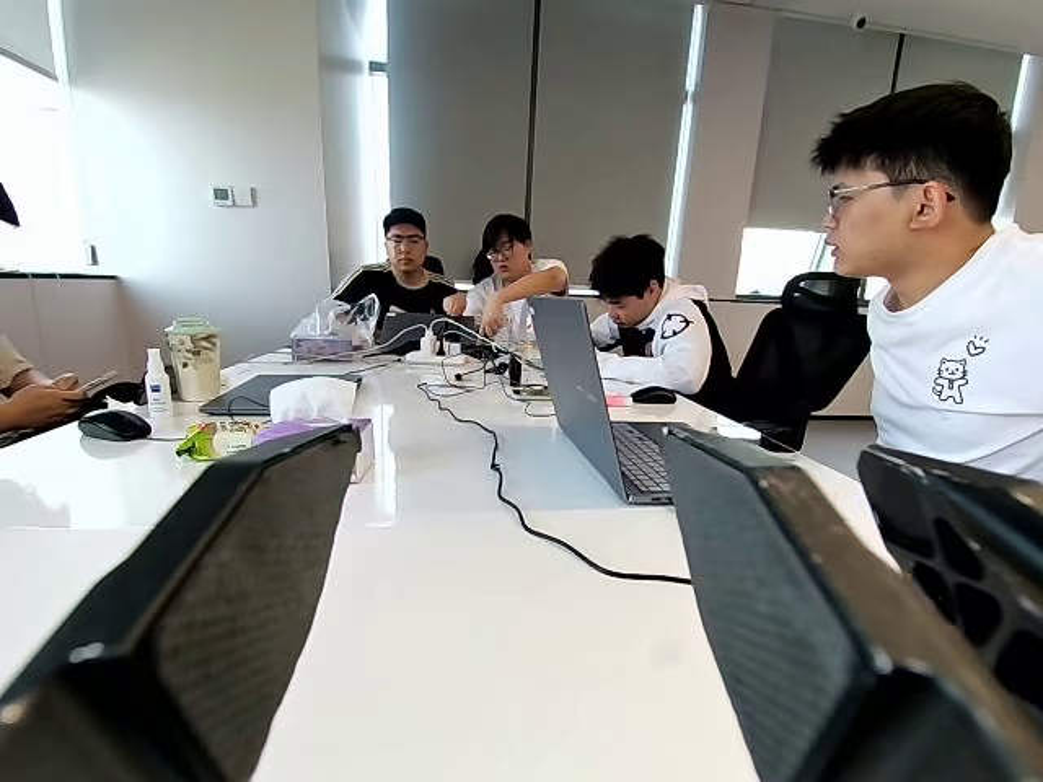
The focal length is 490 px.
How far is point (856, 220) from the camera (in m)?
0.74
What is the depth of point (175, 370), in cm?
88.3
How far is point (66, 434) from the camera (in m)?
0.74
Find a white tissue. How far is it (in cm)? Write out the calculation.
Position in the image: (310, 398)
Edges: (269, 399), (354, 399)
Apparent span = 354 - 269 = 85 px
Real span ~ 10.4 cm
Depth = focal length * real span / apparent span = 490 * 10.4 / 85 = 60.0 cm
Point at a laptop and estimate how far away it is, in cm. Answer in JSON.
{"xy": [245, 399], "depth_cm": 93.2}
